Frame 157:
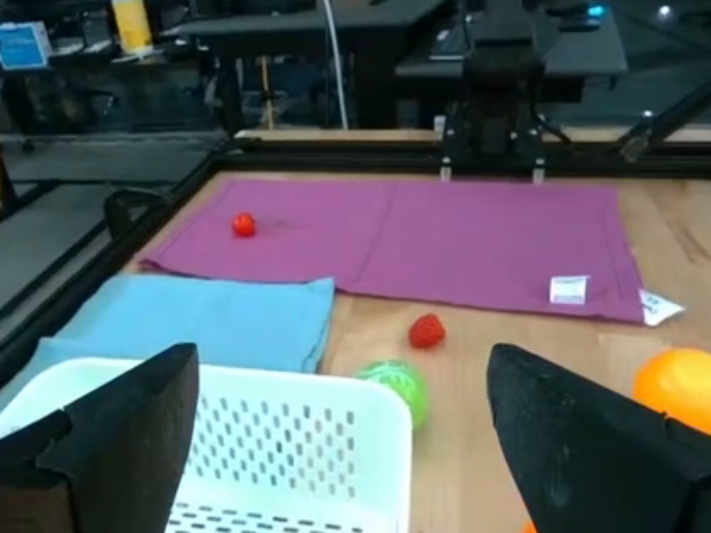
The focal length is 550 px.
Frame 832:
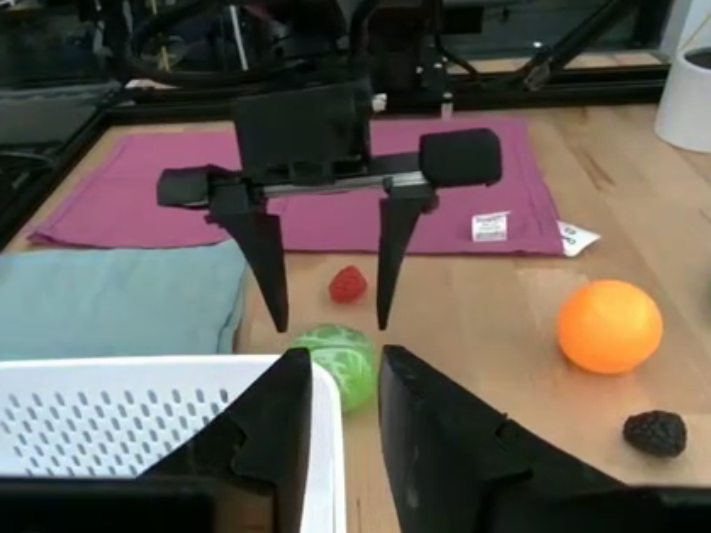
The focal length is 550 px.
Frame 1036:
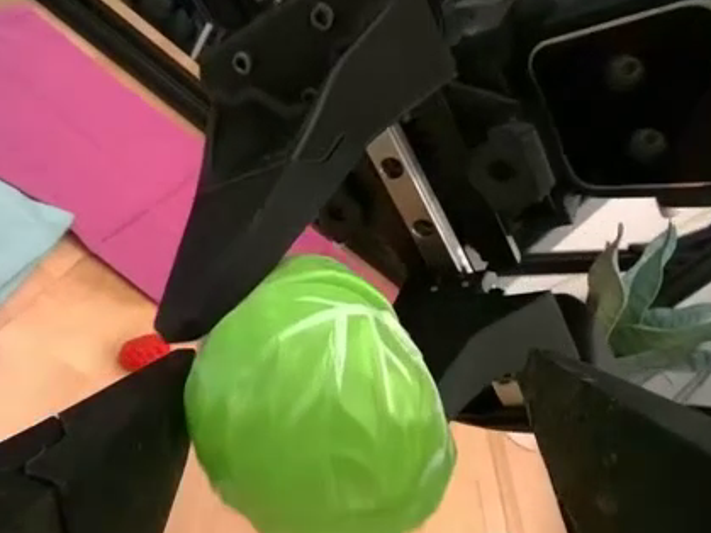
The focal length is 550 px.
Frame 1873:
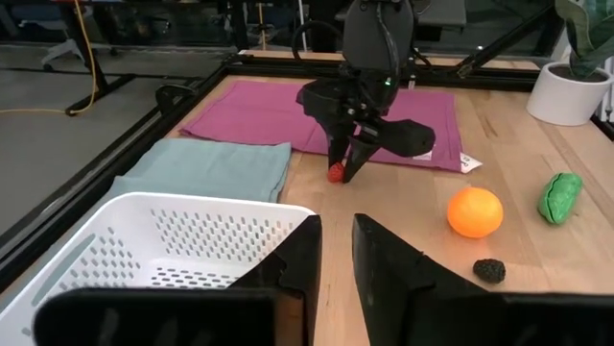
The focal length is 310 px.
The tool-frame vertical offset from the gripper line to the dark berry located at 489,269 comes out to 12.8 cm down.
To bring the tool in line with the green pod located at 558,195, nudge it right.
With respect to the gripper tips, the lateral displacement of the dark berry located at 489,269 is 16.0 cm to the right.
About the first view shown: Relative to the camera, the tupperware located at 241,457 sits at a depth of 30.2 cm.
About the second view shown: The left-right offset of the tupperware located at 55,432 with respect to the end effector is 12.7 cm to the left.
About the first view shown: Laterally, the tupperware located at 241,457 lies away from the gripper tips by 4.1 cm to the left.
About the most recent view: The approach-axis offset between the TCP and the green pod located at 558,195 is 23.1 cm.
